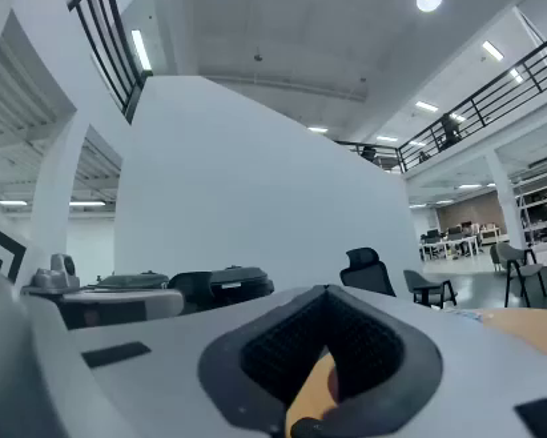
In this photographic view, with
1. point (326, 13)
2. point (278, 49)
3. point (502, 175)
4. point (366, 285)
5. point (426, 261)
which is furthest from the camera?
point (426, 261)

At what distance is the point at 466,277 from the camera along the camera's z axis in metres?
2.62

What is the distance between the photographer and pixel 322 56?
11.753 ft

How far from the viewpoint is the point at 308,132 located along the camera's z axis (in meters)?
2.39

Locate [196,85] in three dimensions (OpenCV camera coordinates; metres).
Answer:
(-1.044, -1.566, 2.202)

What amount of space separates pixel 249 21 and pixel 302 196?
3739mm

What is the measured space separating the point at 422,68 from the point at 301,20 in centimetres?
289.3

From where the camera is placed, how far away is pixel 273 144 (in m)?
2.24

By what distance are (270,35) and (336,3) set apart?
4.853 feet

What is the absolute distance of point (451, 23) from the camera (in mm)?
1699

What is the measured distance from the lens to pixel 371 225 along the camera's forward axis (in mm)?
2312

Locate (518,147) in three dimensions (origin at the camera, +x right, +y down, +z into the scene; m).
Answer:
(4.300, -1.135, 1.723)

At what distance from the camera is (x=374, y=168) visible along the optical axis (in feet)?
8.29

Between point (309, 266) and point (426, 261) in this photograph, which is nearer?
point (309, 266)

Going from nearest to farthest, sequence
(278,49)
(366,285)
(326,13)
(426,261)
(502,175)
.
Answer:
(366,285), (502,175), (326,13), (278,49), (426,261)

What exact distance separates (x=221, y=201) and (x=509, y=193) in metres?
4.15

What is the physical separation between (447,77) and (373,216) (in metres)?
4.91

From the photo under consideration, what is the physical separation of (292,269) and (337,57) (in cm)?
462.1

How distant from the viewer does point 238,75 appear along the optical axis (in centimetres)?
429.5

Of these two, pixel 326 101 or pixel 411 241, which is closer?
pixel 411 241

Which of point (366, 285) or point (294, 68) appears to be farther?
point (294, 68)

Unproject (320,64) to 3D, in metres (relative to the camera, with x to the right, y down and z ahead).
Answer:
(0.904, -3.633, 3.821)

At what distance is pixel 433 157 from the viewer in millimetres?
3060
